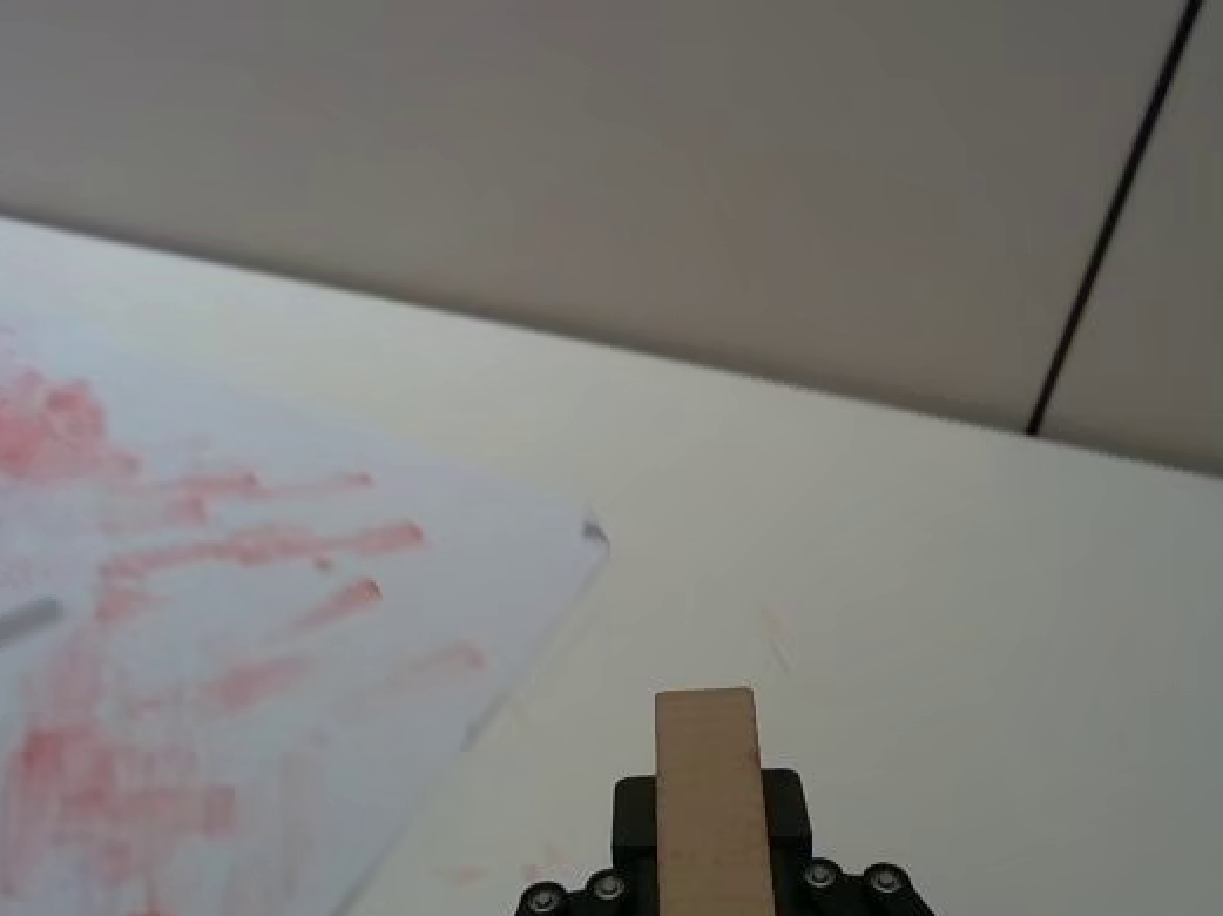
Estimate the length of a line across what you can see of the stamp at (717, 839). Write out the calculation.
Physical size ≈ 1.8 cm
Opposite edges: (656, 842), (768, 837)
Apparent size = √((768 − 656)² + (842 − 837)²) = 112 px
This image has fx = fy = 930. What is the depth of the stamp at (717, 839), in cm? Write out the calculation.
Distance = focal length × physical size ÷ apparent size = 930 × 1.8 ÷ 112 = 14.9 cm
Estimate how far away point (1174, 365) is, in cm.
32.4
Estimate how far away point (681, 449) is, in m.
0.345
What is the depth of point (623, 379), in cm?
37.3
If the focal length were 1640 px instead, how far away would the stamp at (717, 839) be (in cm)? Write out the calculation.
Distance = focal length × physical size ÷ apparent size = 1640 × 1.8 ÷ 112 = 26.4 cm
